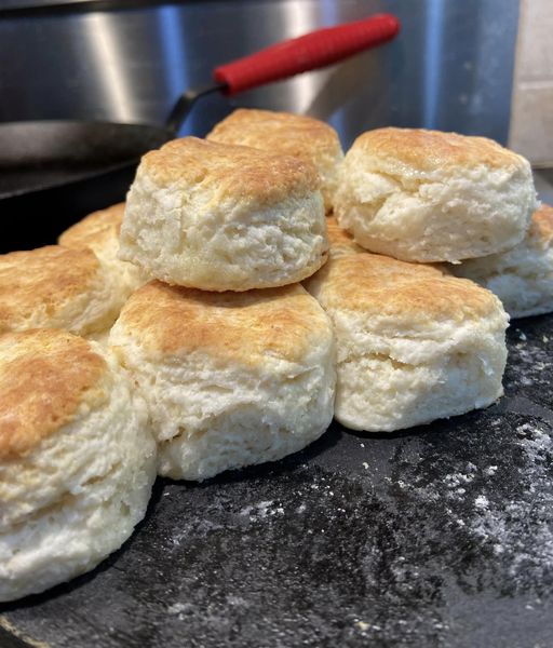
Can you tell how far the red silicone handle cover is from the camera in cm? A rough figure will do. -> 57
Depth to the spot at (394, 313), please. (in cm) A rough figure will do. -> 33
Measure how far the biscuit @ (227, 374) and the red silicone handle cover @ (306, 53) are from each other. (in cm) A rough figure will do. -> 31
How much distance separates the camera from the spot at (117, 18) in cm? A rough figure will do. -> 62
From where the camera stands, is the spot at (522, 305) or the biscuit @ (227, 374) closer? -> biscuit @ (227, 374)
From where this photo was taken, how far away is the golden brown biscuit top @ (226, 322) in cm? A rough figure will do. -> 33
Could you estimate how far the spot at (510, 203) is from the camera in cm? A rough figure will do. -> 36
